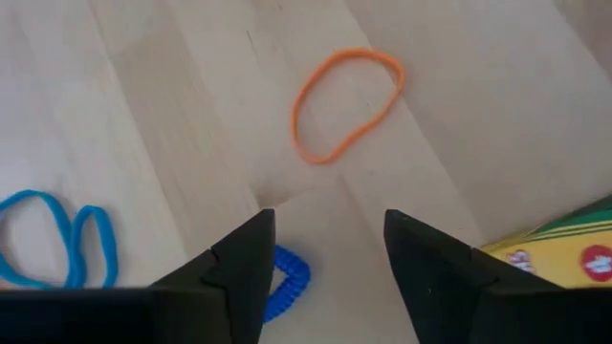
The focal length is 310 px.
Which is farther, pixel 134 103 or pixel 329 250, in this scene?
pixel 134 103

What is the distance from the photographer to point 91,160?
0.598ft

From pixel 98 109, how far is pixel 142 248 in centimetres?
8.9

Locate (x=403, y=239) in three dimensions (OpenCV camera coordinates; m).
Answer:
(0.029, 0.020, 0.091)

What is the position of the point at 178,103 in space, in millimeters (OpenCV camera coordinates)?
(-74, -39, 181)

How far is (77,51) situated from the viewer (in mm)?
195

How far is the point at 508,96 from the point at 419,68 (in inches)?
1.84

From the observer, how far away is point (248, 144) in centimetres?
17.2

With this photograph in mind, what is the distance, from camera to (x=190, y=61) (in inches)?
7.23

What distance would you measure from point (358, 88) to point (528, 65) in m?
0.09

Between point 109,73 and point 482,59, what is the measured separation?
216mm

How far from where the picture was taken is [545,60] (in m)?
0.16

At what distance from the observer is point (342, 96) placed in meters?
0.17

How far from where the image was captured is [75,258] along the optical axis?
0.17 metres

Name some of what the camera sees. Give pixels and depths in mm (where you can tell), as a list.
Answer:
- orange rubber band (344, 106)
- crayon box (563, 253): 131 mm
- blue coiled band (288, 277)

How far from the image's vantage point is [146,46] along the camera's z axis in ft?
0.62

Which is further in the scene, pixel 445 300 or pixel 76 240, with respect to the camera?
pixel 76 240
